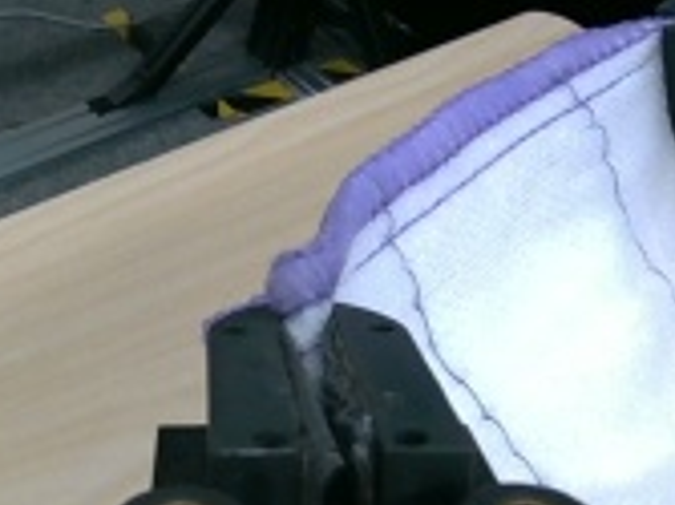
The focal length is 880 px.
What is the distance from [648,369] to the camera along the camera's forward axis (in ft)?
0.474

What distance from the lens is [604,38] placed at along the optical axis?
0.150 m

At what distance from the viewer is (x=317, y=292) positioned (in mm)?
114

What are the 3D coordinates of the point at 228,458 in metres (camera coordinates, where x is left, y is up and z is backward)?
(0.009, -0.018, -0.074)

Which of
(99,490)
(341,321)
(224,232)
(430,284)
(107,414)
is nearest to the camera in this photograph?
(341,321)

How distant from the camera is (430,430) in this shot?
78 millimetres

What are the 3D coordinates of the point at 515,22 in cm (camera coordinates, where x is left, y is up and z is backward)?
(-10.5, 13.8, -55.9)

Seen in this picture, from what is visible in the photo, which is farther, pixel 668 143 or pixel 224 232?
pixel 224 232

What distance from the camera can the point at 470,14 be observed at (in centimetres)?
131.2

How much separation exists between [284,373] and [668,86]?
3.72 inches

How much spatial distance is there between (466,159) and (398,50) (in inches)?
53.57

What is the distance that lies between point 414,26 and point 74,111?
1.773 ft

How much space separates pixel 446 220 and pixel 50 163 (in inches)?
47.35

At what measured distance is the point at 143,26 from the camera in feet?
5.056

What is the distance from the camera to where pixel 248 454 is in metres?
0.074

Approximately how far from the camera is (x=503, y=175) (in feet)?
0.433

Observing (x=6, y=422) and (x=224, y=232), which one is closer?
(x=6, y=422)

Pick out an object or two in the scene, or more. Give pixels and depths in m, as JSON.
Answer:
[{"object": "cloth", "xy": [632, 361], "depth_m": 0.144}]
